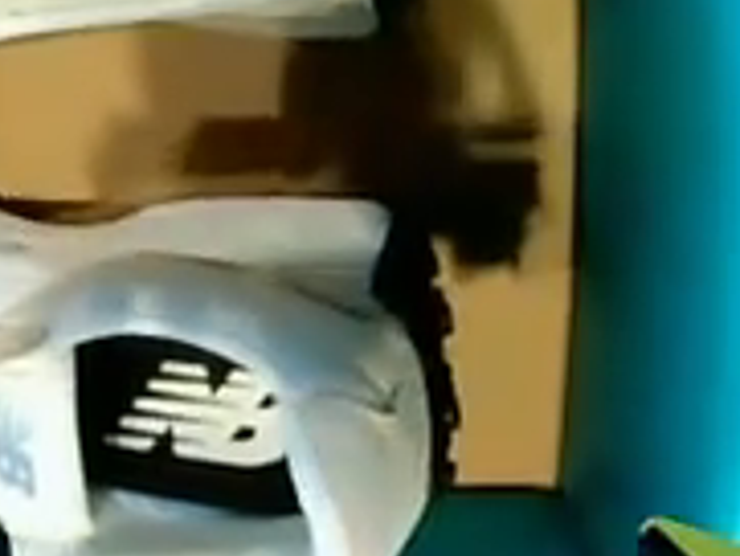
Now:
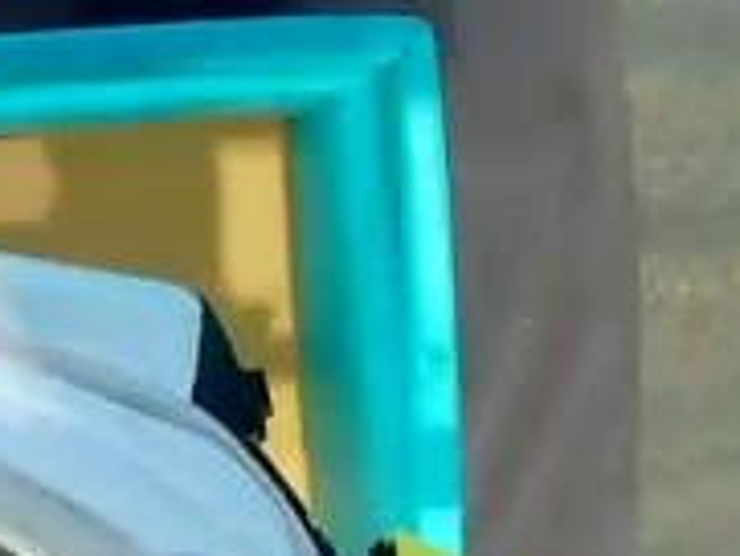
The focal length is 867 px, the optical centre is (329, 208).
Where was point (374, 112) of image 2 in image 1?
out of view
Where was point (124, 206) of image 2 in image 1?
out of view
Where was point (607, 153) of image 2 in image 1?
out of view
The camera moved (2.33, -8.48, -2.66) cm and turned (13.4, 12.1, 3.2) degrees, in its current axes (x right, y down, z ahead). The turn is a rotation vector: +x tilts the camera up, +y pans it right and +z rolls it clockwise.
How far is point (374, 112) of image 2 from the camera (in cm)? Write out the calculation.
Same point in image 1: out of view, so can't triangulate
Depth: about 16.7 cm
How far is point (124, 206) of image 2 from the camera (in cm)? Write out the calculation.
Same point in image 1: out of view, so can't triangulate
Depth: about 28.3 cm
